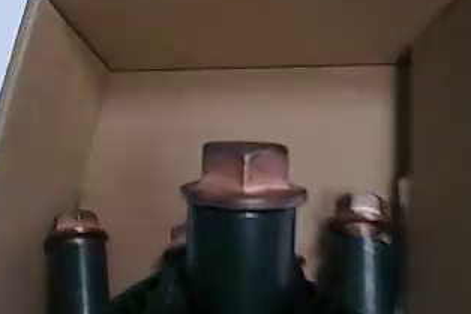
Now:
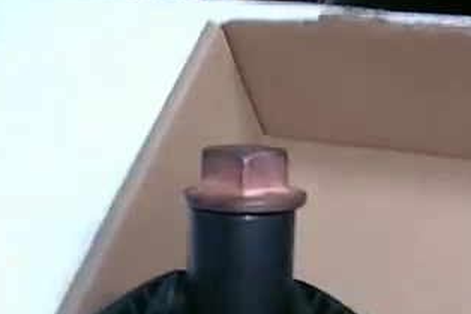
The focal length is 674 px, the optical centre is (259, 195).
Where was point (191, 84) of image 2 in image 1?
[25, 52]
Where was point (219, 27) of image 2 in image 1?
out of view
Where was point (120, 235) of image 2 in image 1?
out of view
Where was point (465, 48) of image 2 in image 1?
out of view
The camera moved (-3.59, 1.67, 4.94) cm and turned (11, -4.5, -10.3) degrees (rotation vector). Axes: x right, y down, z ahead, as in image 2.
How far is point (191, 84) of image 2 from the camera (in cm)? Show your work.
Match in image 1: (25, 52)
Lens distortion: small
With the camera's turn undone = (25, 52) rotated by (-11, 4.5, 10.3) degrees = (104, 152)
Shift in x = 104 - 191 = -87 px
Pixels from centre = 104 - 259 = -155 px
Depth = (focal length * move right - pixels from centre * move ahead) / shift = (674 * (-3.59) - (-155) * 4.94) / (-87) = (-2419.66 - (-765.7)) / (-87) = -1653.96 / (-87) = 19.0 cm
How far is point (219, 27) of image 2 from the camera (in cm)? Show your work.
Match in image 1: out of view, so can't triangulate
Depth: about 20.3 cm
